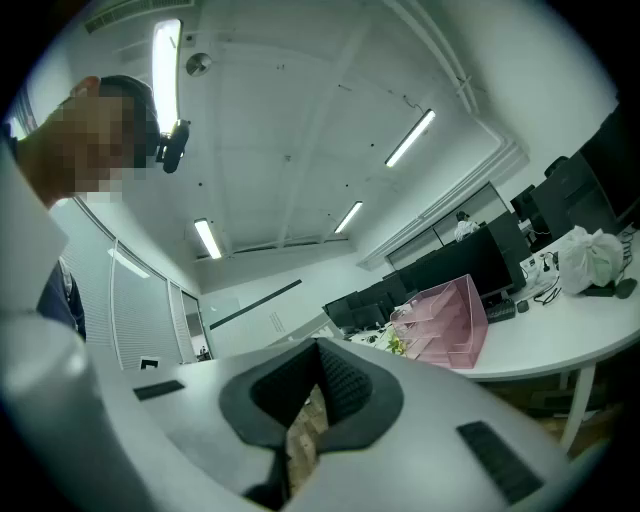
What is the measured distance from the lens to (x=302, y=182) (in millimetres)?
2696

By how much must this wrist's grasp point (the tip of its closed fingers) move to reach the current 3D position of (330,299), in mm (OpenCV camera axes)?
(261, 1060, 3790)

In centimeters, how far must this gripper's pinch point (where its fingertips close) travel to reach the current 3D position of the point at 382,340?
116.5

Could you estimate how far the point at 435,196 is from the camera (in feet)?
8.648

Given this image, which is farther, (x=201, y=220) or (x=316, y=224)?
(x=316, y=224)

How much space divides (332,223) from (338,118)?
2747mm

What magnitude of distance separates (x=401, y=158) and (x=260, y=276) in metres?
4.238

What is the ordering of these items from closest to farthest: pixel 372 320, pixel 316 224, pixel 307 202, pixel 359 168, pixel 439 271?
pixel 439 271 → pixel 372 320 → pixel 359 168 → pixel 307 202 → pixel 316 224

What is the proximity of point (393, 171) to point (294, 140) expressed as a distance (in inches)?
93.33

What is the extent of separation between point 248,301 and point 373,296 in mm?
2802

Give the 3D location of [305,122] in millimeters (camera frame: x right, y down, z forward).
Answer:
(-212, -1865, 1677)

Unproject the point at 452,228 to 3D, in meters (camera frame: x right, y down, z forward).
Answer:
(2.989, -0.656, 2.769)

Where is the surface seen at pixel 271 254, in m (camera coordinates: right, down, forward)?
(-1.328, -0.076, 3.954)

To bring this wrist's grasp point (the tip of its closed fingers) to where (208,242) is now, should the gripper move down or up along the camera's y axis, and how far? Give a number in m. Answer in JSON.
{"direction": "up", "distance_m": 0.288}

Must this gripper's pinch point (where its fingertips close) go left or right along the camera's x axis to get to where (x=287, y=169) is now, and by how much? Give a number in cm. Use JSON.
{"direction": "left", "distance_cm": 55.5}

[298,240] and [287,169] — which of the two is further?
[298,240]

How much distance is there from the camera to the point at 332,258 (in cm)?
455.6

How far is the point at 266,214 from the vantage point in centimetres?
310.6

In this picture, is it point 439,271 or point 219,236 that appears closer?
point 439,271

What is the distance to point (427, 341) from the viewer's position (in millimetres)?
498

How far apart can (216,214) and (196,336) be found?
233.7cm

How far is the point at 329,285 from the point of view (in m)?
4.076

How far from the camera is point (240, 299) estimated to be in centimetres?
315.6

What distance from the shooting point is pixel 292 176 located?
8.107 ft

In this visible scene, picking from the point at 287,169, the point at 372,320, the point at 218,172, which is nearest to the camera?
the point at 372,320

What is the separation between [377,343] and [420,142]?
145.74 inches

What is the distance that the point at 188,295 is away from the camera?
7.619 ft
